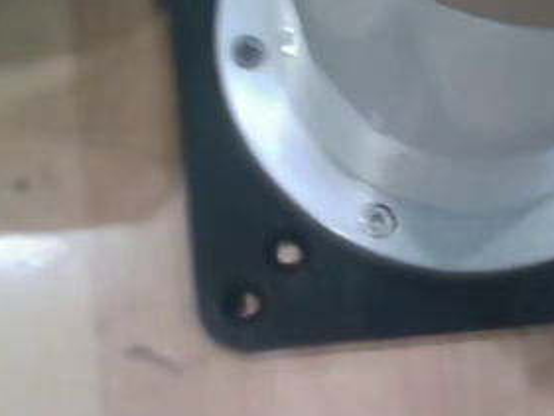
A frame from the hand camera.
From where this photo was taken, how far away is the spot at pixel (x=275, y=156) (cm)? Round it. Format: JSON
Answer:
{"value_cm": 30}
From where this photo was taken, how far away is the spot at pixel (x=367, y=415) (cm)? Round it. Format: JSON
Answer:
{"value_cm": 30}
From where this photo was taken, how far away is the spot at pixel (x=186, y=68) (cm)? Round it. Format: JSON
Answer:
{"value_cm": 32}
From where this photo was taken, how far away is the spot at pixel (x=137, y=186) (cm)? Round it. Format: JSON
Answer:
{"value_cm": 31}
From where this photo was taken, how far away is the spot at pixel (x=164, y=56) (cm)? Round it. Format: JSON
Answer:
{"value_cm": 32}
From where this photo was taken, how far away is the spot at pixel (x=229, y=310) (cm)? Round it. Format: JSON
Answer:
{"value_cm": 30}
